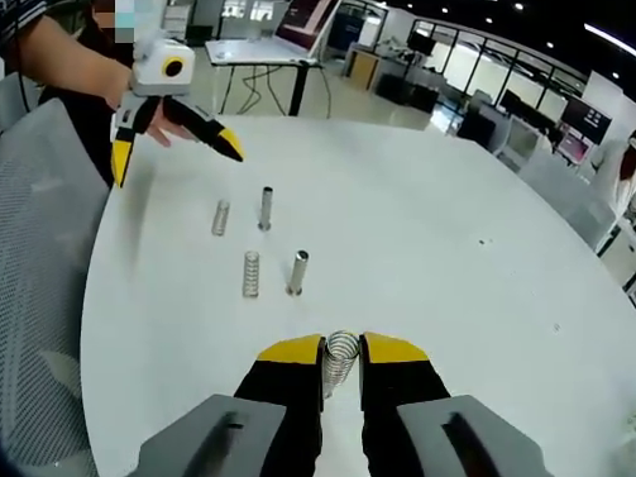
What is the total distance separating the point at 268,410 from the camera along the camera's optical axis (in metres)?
0.057

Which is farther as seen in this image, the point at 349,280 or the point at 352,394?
the point at 349,280

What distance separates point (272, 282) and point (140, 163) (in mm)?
320

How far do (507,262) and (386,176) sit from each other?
0.291 metres

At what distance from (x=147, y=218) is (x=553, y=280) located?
71.8cm

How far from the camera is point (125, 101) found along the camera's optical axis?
0.214 metres

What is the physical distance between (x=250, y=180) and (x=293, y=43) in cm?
50.1

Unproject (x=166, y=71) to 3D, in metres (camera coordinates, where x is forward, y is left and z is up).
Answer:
(0.224, 0.176, 0.183)

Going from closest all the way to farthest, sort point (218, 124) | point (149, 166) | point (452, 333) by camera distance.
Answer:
1. point (452, 333)
2. point (218, 124)
3. point (149, 166)

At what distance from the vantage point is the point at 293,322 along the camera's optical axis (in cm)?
25.1

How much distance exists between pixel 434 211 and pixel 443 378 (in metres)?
0.312

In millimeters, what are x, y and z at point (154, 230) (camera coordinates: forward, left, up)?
(287, 201, 6)

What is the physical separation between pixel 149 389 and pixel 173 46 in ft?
1.130

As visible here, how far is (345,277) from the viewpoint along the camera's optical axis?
0.999 feet

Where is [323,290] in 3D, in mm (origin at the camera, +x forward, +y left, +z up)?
(285, -5, -56)

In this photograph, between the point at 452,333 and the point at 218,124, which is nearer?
the point at 452,333

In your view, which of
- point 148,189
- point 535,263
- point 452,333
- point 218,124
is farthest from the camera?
point 535,263

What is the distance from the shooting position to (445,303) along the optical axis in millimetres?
304

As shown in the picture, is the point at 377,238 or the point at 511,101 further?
the point at 511,101

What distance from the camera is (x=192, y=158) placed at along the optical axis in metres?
0.413

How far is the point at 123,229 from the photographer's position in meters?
0.273

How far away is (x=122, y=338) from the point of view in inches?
7.36

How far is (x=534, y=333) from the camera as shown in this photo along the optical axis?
28.5cm
